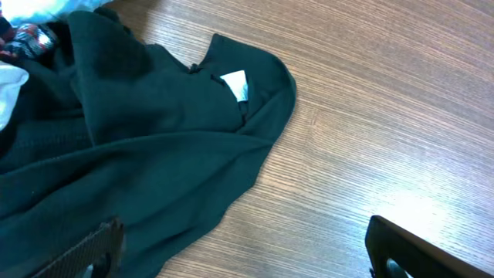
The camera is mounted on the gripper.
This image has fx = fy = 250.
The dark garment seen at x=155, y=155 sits 4.4 inches from the gripper's fingertips.
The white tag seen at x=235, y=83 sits 6.2 inches from the gripper's fingertips.
